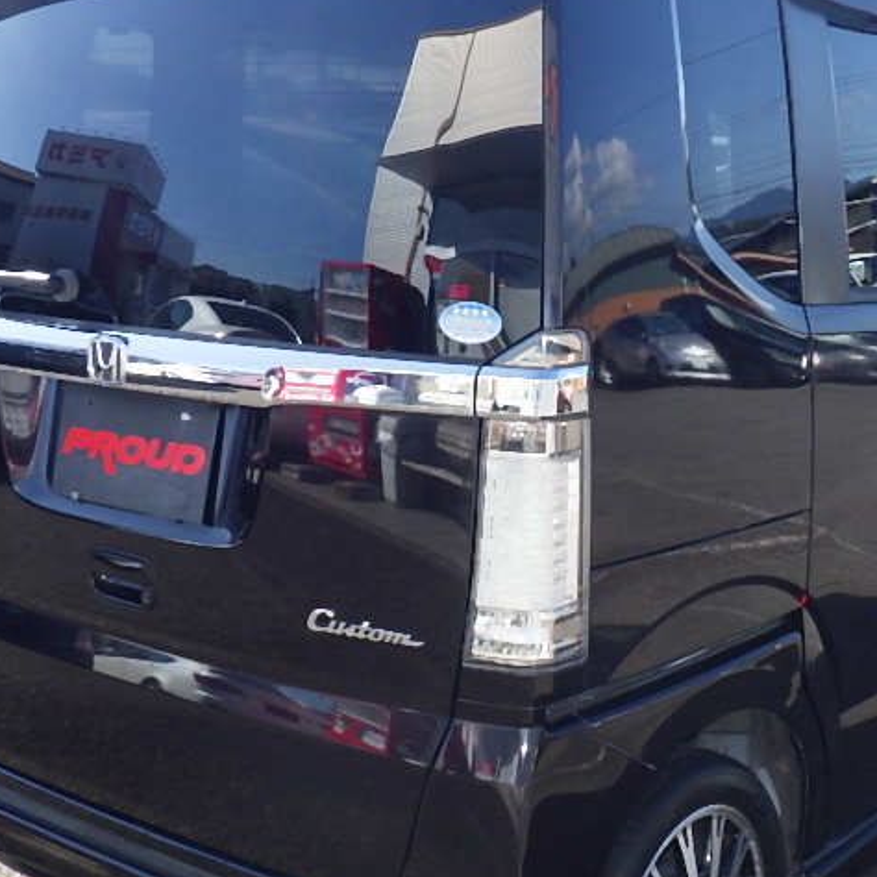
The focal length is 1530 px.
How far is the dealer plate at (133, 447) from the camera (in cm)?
209.9
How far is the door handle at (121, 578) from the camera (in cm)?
213.4
